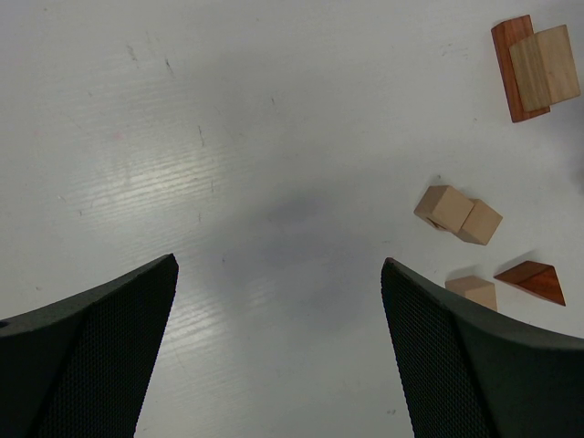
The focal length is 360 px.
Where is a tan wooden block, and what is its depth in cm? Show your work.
Position in the image: (443, 207)
Edge pixels: (424, 195), (465, 220)
Size in the image = sqrt((465 - 424)^2 + (220 - 195)^2) = 48 px
Real size ≈ 3.9 cm
Distance from the camera = focal length * real size / size in the image = 360 * 3.9 / 48 = 29.2 cm
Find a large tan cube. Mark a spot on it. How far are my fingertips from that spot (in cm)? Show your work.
Where the fingertips would meet: at (276, 263), depth ≈ 14.9 cm
Large tan cube: at (479, 227), depth ≈ 30.3 cm
Ahead = object depth - fingertip depth = 30.3 - 14.9 = 15.4 cm
Right of the fingertips ≈ 16.7 cm
Down from the fingertips ≈ -1.2 cm
Total distance = sqrt(ahead^2 + right^2 + down^2) = sqrt(15.4^2 + 16.7^2 + (-1.2)^2) = 22.7 cm
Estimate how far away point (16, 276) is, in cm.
26.7
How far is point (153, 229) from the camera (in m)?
0.282
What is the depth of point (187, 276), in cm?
29.0
